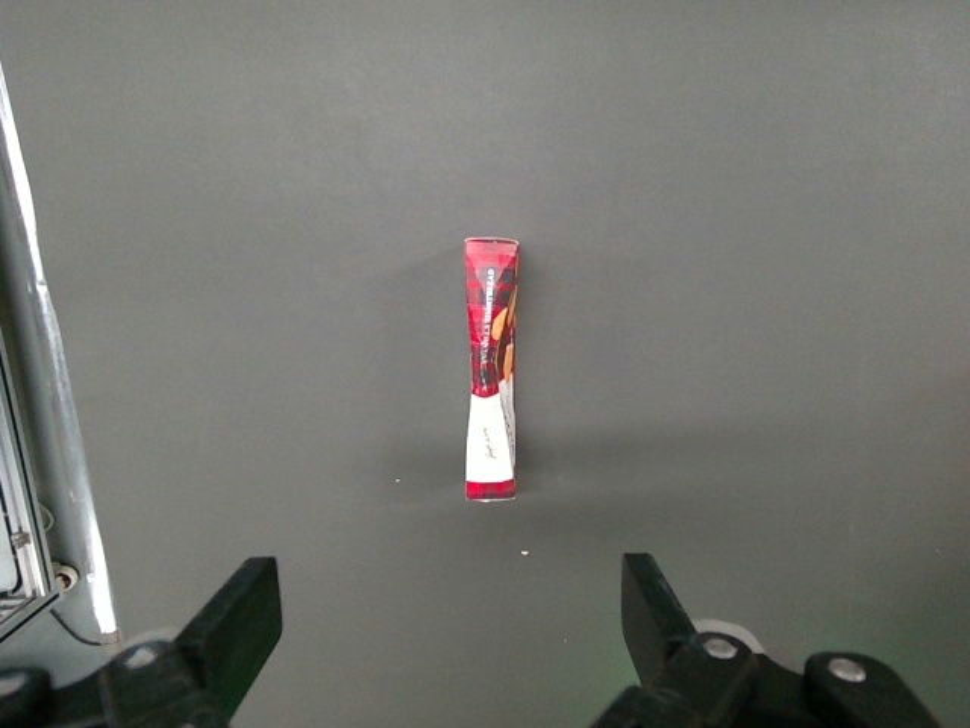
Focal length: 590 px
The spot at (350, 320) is 0 mm above the table.
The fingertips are 412 mm off the table.
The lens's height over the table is 562 mm.
